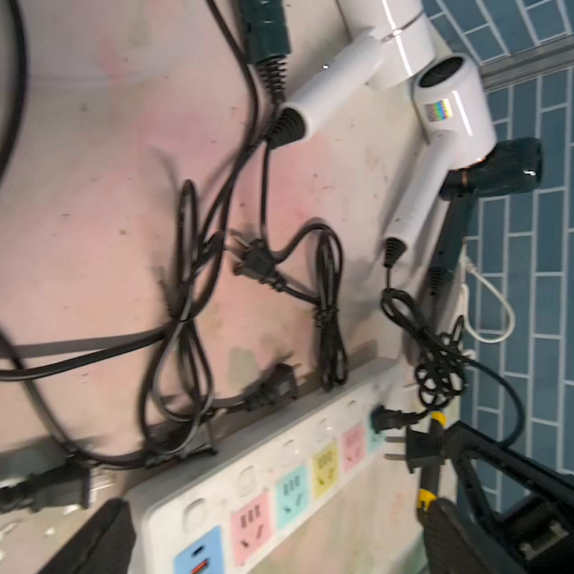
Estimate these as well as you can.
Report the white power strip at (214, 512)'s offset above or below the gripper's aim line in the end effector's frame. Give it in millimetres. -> Down by 135 millimetres
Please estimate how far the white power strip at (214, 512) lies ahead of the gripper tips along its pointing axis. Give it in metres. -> 0.089 metres
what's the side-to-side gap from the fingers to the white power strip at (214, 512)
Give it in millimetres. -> Left by 40 millimetres
